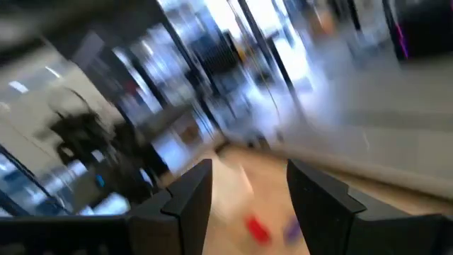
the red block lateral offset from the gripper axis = 4 centimeters to the right
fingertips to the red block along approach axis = 27 centimeters
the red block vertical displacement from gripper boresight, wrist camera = 30 centimeters down
